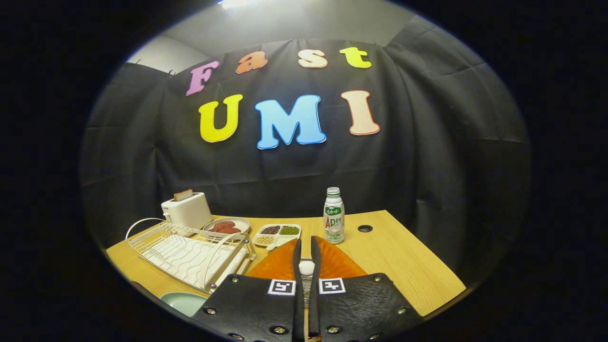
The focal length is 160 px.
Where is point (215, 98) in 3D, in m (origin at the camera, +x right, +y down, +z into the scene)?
(-0.558, -0.547, 0.697)

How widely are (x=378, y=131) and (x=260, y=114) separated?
2.038 ft

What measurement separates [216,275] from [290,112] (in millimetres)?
788

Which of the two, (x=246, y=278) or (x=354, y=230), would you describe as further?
(x=354, y=230)

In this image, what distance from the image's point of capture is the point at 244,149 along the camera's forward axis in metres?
0.743

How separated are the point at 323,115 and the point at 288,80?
1.049 ft

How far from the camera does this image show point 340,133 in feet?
2.395

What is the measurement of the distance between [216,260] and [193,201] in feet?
1.078

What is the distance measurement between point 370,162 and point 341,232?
1.530ft

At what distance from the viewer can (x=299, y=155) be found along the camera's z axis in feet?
2.458

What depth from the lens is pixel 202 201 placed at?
1.876 feet

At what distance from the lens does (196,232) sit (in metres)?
0.378

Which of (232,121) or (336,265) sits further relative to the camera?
(232,121)

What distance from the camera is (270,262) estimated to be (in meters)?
0.092

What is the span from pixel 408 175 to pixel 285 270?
84.2cm

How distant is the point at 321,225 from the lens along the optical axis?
57.9cm

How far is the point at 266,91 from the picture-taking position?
0.702 metres

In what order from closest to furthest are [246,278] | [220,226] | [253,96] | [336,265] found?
1. [246,278]
2. [336,265]
3. [220,226]
4. [253,96]

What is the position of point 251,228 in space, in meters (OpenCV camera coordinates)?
(-0.229, 0.238, 0.572)

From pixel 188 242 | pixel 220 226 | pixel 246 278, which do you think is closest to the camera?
pixel 246 278

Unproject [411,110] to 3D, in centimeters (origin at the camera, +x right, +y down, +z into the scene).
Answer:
(57.2, -42.6, 64.9)

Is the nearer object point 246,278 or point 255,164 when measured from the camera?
point 246,278

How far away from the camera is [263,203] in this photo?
2.549 ft
